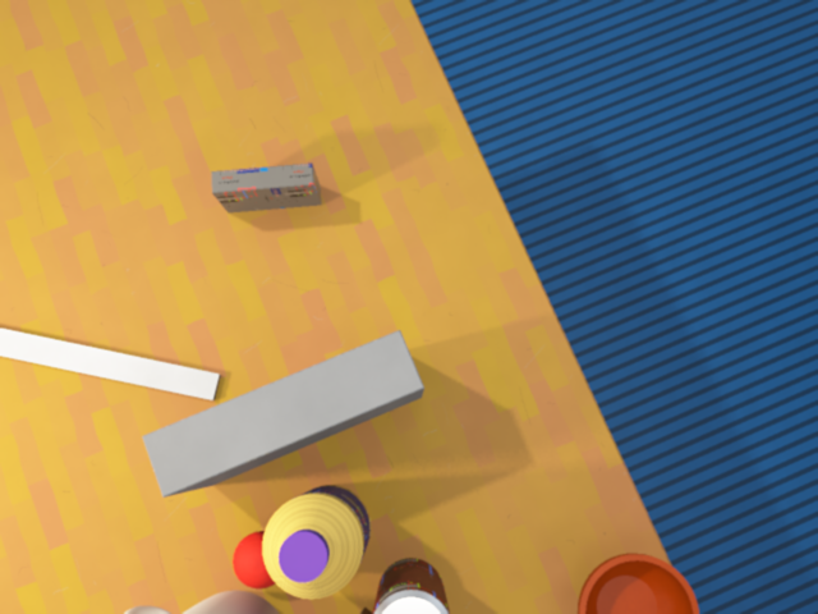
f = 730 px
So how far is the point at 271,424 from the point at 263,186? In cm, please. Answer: 20.5
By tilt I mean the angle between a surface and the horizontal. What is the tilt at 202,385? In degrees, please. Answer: 0
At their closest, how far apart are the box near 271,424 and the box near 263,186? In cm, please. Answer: 14.6
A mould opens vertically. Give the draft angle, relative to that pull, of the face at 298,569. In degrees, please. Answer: 90
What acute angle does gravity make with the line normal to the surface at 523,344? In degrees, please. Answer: 0
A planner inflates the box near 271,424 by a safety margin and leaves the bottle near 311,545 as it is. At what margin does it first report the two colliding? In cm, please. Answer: 3.4
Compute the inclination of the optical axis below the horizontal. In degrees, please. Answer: 80
